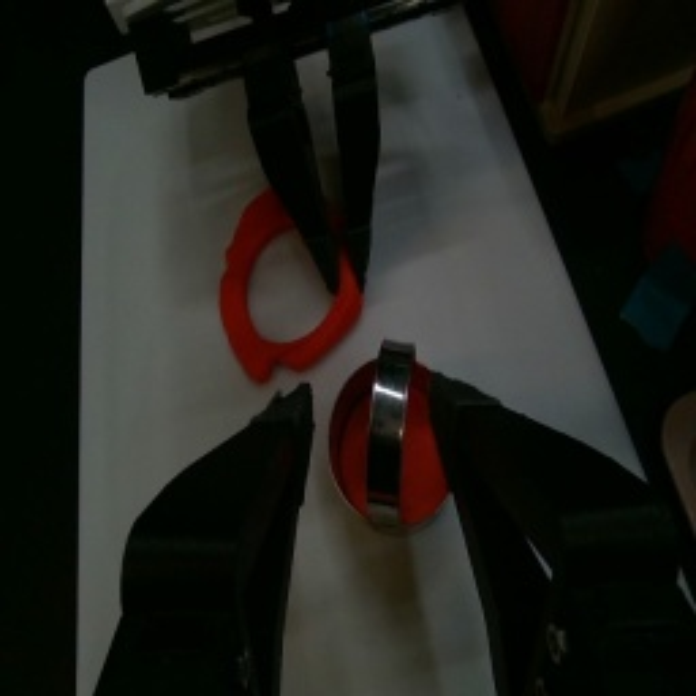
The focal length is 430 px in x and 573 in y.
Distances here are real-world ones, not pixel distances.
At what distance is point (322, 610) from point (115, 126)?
0.279 meters

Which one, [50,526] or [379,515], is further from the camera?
[50,526]

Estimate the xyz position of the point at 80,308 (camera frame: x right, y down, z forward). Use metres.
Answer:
(-0.162, -0.018, 0.258)

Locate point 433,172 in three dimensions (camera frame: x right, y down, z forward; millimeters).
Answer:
(51, -77, 247)

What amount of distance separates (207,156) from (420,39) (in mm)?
151

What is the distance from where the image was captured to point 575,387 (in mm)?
201

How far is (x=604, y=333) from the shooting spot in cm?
20.7

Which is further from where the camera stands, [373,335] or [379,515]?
[373,335]

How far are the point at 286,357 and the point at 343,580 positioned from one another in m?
0.085

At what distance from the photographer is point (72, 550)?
214mm

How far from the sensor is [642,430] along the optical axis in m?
0.192

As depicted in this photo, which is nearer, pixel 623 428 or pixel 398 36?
pixel 623 428

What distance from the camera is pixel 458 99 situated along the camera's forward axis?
0.852 ft

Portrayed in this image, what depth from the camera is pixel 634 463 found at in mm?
188

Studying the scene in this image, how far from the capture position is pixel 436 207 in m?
0.240

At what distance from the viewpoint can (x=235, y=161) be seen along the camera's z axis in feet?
0.893

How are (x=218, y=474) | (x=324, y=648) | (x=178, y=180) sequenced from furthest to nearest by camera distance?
(x=178, y=180) > (x=324, y=648) > (x=218, y=474)

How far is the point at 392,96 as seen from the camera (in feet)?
0.879

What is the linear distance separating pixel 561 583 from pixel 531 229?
18.6 centimetres

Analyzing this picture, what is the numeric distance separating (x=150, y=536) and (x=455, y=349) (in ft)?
0.556

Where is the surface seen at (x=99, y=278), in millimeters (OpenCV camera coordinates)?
(-152, -33, 261)

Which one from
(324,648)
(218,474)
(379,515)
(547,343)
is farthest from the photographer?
(547,343)

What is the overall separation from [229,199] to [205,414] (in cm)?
10.3
